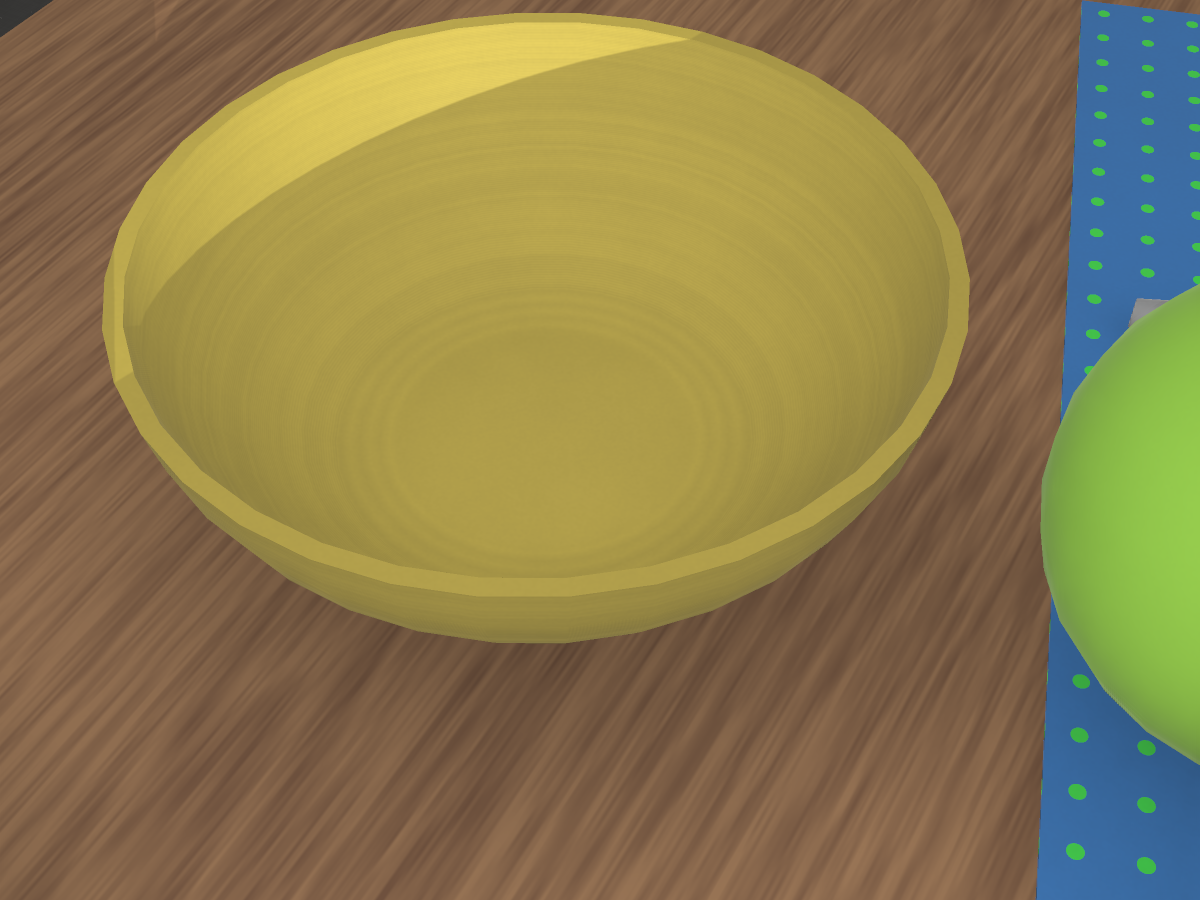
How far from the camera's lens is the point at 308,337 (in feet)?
0.928

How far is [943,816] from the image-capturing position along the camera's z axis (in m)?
0.233

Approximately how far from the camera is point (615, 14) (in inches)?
14.58

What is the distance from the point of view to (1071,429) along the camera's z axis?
0.731ft

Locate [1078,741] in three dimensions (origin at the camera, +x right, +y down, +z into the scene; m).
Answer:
(0.071, 0.043, 0.241)

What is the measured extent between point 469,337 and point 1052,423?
0.345 feet

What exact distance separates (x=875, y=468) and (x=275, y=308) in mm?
115

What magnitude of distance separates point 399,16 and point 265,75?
3.6 cm

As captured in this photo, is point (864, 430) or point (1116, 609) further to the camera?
point (864, 430)

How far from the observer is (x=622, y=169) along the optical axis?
300mm

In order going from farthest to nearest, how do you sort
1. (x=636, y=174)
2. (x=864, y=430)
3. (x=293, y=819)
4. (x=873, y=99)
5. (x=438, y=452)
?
(x=873, y=99)
(x=636, y=174)
(x=438, y=452)
(x=864, y=430)
(x=293, y=819)

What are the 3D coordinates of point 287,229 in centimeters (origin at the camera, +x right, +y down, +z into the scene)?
(-5.5, -3.9, 28.4)

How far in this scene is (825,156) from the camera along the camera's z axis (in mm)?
279

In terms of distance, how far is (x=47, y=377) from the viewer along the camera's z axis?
293mm

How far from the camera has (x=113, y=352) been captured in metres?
0.233

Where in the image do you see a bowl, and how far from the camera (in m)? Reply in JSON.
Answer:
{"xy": [536, 322], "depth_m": 0.296}

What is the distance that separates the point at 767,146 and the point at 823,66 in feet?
0.259

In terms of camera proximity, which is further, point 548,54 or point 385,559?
point 548,54
